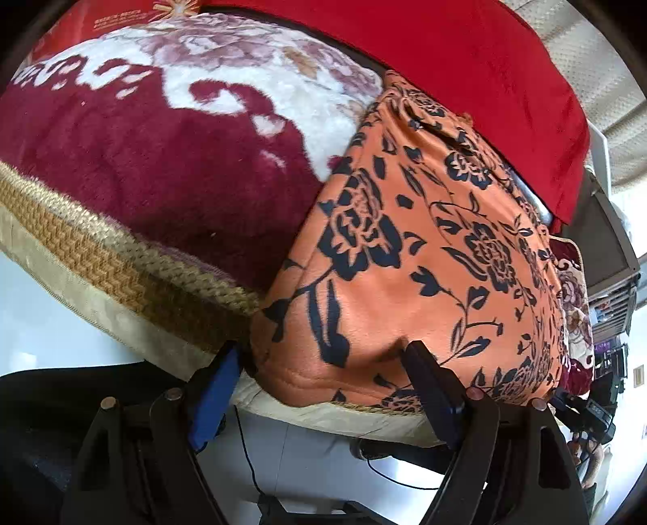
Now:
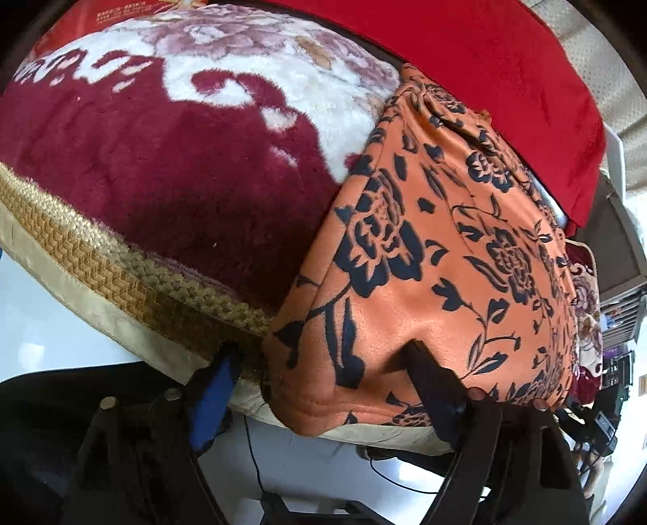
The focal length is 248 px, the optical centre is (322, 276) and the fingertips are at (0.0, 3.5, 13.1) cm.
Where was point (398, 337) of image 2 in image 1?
[379, 318]
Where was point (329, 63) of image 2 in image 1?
[314, 72]
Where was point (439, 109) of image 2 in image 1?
[419, 113]
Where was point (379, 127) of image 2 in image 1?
[360, 132]
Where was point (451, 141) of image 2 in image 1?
[429, 142]
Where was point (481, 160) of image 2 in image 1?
[459, 160]
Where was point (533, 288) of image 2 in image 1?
[514, 278]
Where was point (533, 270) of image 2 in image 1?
[513, 261]
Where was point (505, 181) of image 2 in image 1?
[483, 179]
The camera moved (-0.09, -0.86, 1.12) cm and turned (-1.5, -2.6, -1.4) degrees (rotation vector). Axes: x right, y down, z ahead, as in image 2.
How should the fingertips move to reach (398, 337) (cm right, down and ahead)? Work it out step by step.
Same point in image 1: (379, 318)
Lens distortion: small
Without the rotation = (379, 318) rotated by (1.5, 2.6, 1.4) degrees = (390, 313)
Shift in y = 313 − 337 = -24 px
Pixels from centre = 313 − 276 = 37 px
Depth = (focal length × move down − pixels from centre × move ahead) ÷ shift = (248 × (-0.86) − 37 × 1.12) ÷ (-24) = (-213.28 − 41.44) ÷ (-24) = -254.72 ÷ (-24) = 10.6 cm
Right of the camera ≈ 3.4 cm
Down from the camera ≈ 2.8 cm
From the fingertips = (right, down, depth) − fingertips = (3.4, 2.8, 10.6) − (0.0, 3.5, 13.1) = (3.4, -0.7, -2.5) cm
Between the fingers? maybe
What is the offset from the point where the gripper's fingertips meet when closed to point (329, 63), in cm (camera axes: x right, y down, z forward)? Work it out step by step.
Same point in image 1: (314, 72)
Lens distortion: too large to triangulate
Estimated depth ≈ 15.7 cm
Right of the camera ≈ 0.6 cm
Down from the camera ≈ -18.7 cm
From the fingertips = (right, down, depth) − fingertips = (0.6, -18.7, 15.7) − (0.0, 3.5, 13.1) = (0.6, -22.2, 2.6) cm
Between the fingers? no
